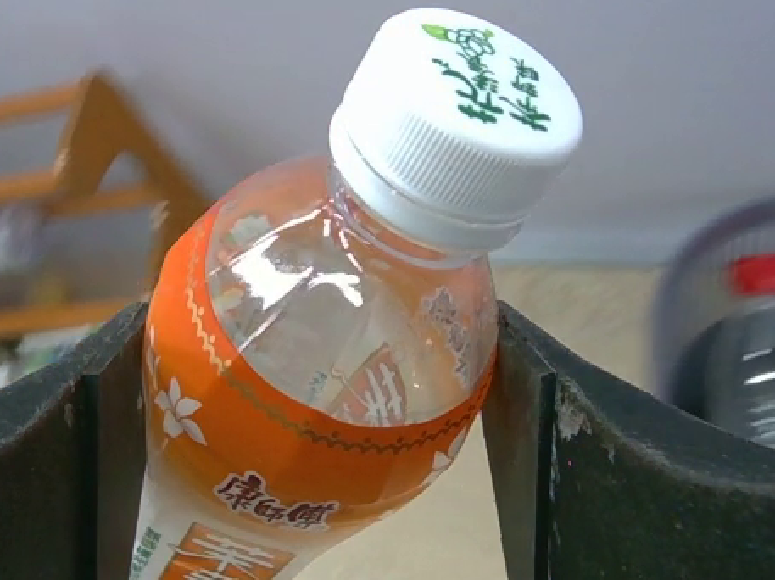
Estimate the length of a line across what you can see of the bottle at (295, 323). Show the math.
Real span ≈ 5.6 cm
Endpoints: (162, 274), (485, 393)
Span in pixels = √((485 - 162)² + (393 - 274)²) = 344 px
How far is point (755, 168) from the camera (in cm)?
56.3
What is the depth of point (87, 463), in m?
0.097
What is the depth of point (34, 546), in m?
0.079
